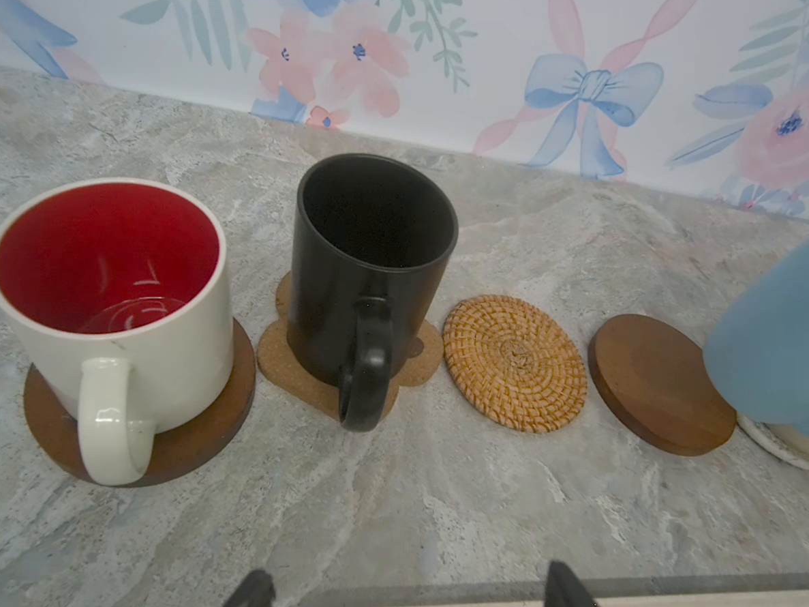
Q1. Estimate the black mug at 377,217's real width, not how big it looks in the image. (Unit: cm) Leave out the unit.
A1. 7.0

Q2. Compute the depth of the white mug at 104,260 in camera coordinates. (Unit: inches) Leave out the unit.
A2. 8.6

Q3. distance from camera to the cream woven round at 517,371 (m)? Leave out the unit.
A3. 0.313

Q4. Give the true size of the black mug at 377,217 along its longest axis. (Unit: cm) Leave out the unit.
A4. 12.0

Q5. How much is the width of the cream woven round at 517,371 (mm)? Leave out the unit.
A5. 106

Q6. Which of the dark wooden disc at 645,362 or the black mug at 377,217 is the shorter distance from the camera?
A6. black mug

